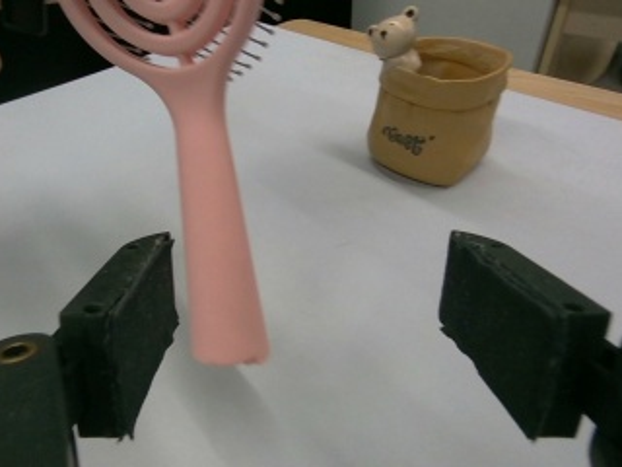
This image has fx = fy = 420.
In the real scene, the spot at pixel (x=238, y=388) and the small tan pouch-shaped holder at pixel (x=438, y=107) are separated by 0.196 metres, point to point.
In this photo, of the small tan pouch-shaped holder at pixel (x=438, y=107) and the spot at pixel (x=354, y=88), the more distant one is the spot at pixel (x=354, y=88).
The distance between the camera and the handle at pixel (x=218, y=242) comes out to 0.145 metres.
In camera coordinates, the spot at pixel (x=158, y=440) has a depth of 0.179 metres.
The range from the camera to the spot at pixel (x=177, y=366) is 0.206 metres.
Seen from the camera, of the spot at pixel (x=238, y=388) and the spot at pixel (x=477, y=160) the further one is the spot at pixel (x=477, y=160).
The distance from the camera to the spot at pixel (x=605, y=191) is 0.288 metres.
